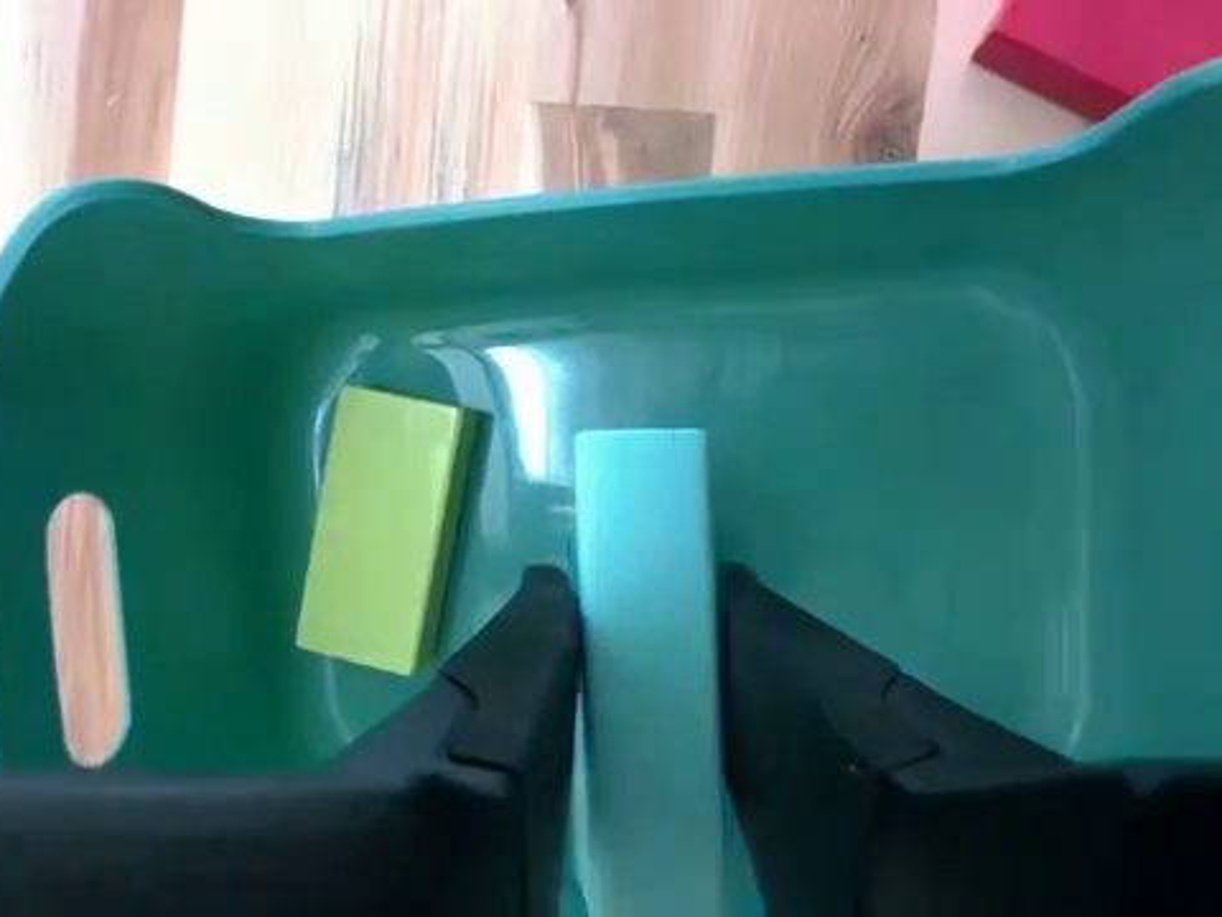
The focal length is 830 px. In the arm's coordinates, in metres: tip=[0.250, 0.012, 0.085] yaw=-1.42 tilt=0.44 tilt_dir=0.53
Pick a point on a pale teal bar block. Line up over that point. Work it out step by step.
Pale teal bar block: at (645, 551)
Spot straight below the gripper: (636, 611)
Error right in the picture ≈ 0.002 m
Error up in the picture ≈ 0.008 m
Picture right, in the arm's axes = (cos(yaw), sin(yaw)) = (cos(-1.42), sin(-1.42)) = (0.150, -0.989)
Picture up, in the arm's axes = (-sin(yaw), cos(yaw)) = (0.989, 0.150)
Move = error right × picture right + error up × picture up = 0.002 × (0.150, -0.989) + 0.008 × (0.989, 0.150) = (0.008, -0.001) m
Goal = tip + move = (0.250, 0.012) + (0.008, -0.001) = (0.258, 0.011) m
Length of the move = √(0.008² + (-0.001)²) = 0.008 m
Lined up to begin with (within 0.02 m)? 0.008 < 0.02, so yes
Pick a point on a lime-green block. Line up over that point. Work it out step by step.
Lime-green block: at (385, 531)
Spot straight below the gripper: (636, 611)
Error right in the picture ≈ -0.059 m
Error up in the picture ≈ 0.009 m
Picture right, in the arm's axes = (cos(yaw), sin(yaw)) = (cos(-1.42), sin(-1.42)) = (0.150, -0.989)
Picture up, in the arm's axes = (-sin(yaw), cos(yaw)) = (0.989, 0.150)
Move = error right × picture right + error up × picture up = -0.059 × (0.150, -0.989) + 0.009 × (0.989, 0.150) = (0.000, 0.060) m
Goal = tip + move = (0.250, 0.012) + (0.000, 0.060) = (0.250, 0.072) m
Length of the move = √(0.000² + 0.060²) = 0.060 m
Lined up to begin with (within 0.02 m)? 0.060 ≥ 0.02, so no
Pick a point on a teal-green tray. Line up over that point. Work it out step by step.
Teal-green tray: at (500, 217)
Spot straight below the gripper: (636, 611)
Error right in the picture ≈ -0.024 m
Error up in the picture ≈ 0.062 m
Picture right, in the arm's axes = (cos(yaw), sin(yaw)) = (cos(-1.42), sin(-1.42)) = (0.150, -0.989)
Picture up, in the arm's axes = (-sin(yaw), cos(yaw)) = (0.989, 0.150)
Move = error right × picture right + error up × picture up = -0.024 × (0.150, -0.989) + 0.062 × (0.989, 0.150) = (0.058, 0.033) m
Goal = tip + move = (0.250, 0.012) + (0.058, 0.033) = (0.308, 0.045) m
Length of the move = √(0.058² + 0.033²) = 0.067 m
Lined up to begin with (within 0.02 m)? 0.067 ≥ 0.02, so no
